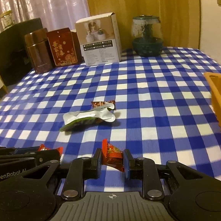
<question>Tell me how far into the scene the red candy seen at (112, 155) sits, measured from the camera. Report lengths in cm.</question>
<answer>Somewhere near 13.3 cm.</answer>
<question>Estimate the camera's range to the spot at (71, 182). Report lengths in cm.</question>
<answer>Looks like 6.4 cm.</answer>
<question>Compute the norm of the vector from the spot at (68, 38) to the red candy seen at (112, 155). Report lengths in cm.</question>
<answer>The distance is about 51.8 cm.</answer>
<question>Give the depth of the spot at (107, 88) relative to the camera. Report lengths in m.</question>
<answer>Approximately 0.382 m.</answer>
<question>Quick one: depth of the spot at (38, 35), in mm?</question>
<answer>Close to 488 mm.</answer>
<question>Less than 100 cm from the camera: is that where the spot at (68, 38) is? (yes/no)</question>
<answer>yes</answer>
